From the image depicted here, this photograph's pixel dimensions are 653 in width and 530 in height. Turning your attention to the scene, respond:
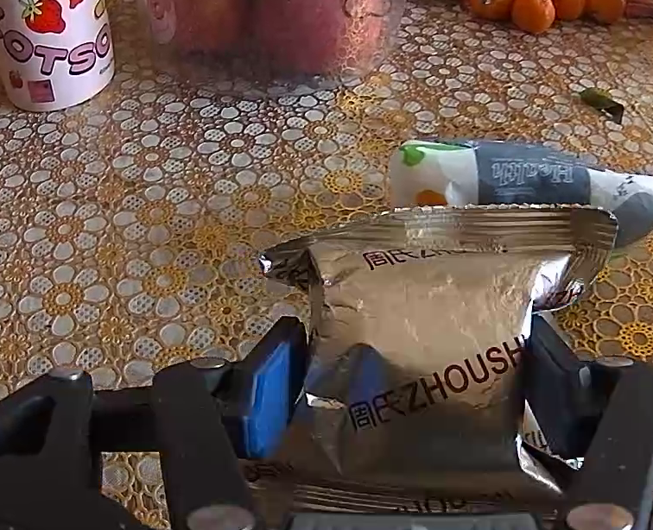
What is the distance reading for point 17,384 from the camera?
250 mm

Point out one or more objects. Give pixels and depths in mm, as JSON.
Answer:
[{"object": "silver foil packet", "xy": [432, 336], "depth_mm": 133}, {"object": "patterned table", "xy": [30, 223], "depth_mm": 312}]

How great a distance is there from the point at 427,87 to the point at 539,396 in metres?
0.317

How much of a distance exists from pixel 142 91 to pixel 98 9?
61 millimetres

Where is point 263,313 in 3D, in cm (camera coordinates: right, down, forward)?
(-2.8, 2.1, 27.9)

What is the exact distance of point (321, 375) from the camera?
5.37 inches

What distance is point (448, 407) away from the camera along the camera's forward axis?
12.7 cm

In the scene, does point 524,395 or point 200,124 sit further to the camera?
point 200,124

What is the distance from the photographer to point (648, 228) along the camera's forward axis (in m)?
0.241

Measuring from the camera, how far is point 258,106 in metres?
0.384

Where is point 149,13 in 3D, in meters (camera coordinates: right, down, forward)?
(-0.114, -0.152, 0.371)

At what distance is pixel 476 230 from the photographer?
6.00 inches

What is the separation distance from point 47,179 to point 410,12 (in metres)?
0.302

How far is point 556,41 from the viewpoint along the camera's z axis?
45.3 centimetres

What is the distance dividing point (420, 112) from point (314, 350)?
0.274 metres

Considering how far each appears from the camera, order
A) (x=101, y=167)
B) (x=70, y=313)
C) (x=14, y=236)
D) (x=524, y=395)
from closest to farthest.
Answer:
(x=524, y=395)
(x=70, y=313)
(x=14, y=236)
(x=101, y=167)

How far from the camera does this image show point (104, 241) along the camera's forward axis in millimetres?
306

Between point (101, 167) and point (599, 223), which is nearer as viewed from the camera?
point (599, 223)
